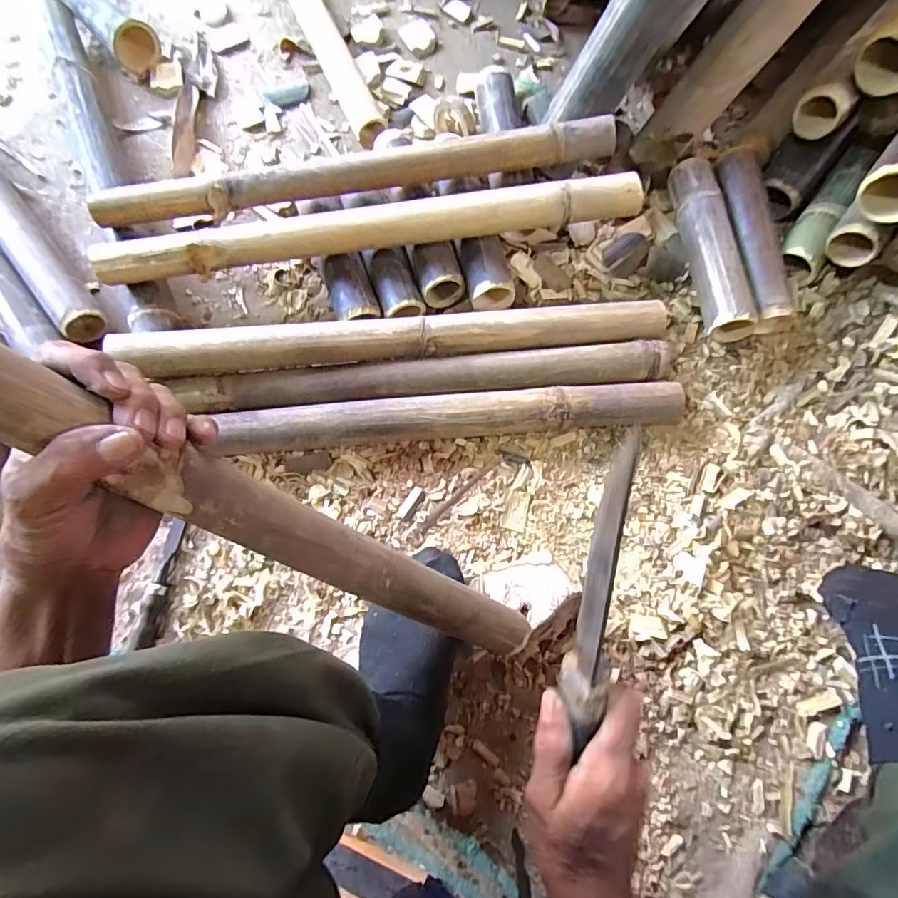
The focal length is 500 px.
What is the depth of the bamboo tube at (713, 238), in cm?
65.0
